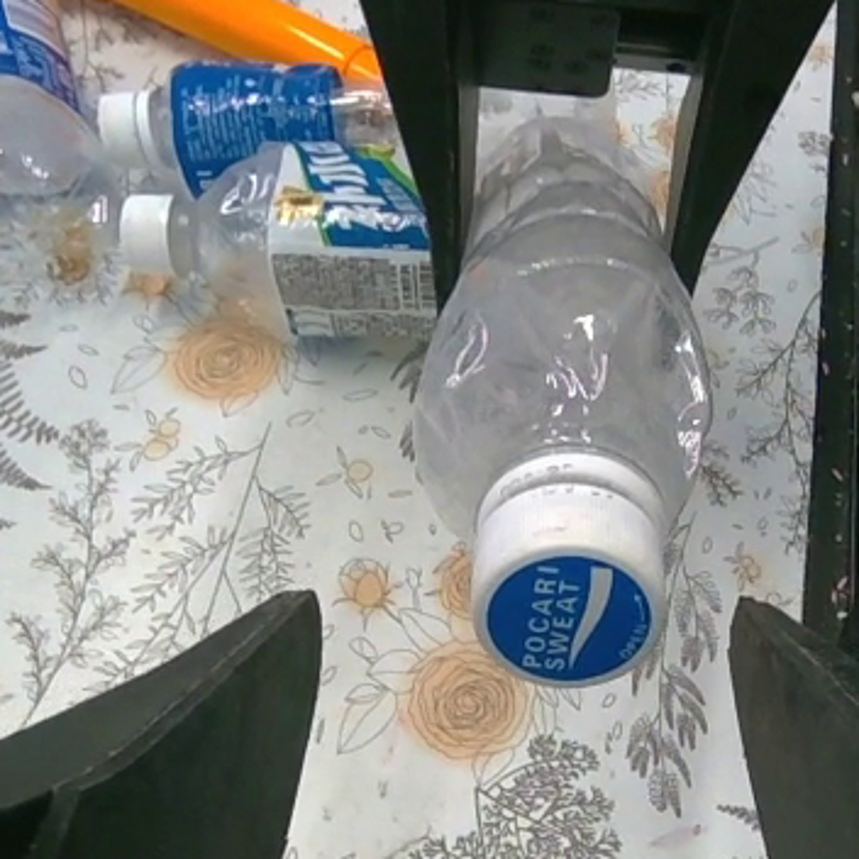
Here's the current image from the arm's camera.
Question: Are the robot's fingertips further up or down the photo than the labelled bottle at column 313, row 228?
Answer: Down.

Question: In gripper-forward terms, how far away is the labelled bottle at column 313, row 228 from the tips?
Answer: 20.7cm.

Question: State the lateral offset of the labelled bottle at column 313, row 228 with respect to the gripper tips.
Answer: Left: 7.8cm.

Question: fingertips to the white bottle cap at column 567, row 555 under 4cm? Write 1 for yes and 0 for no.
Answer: 1

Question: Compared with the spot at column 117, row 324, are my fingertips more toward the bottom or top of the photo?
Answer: Bottom.

